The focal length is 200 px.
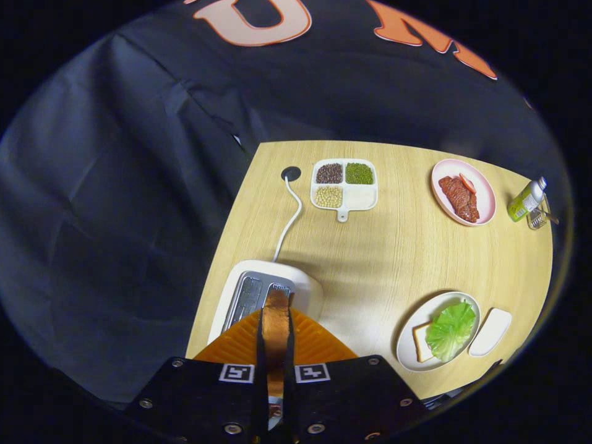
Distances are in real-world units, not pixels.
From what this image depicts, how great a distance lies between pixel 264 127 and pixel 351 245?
2.303ft

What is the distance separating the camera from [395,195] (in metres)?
0.440

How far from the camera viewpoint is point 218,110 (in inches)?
25.60

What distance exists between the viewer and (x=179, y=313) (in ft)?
2.260

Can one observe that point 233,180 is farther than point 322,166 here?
Yes

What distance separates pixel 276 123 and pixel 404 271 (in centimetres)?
76.1

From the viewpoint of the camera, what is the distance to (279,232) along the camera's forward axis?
47.2 centimetres

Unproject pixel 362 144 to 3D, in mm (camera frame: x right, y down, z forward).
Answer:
(203, -264, 542)

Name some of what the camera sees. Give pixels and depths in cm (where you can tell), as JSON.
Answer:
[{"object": "toaster", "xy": [307, 290], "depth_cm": 23.7}, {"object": "greens", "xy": [451, 329]}, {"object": "desk", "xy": [401, 246], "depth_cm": 38.5}]

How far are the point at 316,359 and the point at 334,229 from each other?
37.9cm

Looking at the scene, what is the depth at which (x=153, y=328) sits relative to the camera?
55.4 centimetres

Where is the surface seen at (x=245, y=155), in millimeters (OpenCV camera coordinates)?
(-230, -363, 892)

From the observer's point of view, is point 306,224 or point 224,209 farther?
point 224,209

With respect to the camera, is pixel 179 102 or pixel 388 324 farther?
pixel 179 102

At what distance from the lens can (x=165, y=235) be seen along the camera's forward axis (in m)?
0.672

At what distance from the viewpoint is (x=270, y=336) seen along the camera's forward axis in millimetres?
97

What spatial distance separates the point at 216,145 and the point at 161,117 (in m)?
0.291

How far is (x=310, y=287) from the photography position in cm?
24.0
